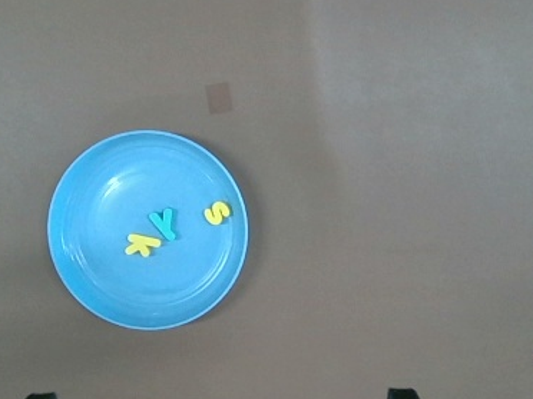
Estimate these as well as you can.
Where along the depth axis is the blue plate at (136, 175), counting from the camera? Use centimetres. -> 56.2 centimetres
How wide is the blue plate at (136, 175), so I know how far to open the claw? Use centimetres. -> 19.8 centimetres
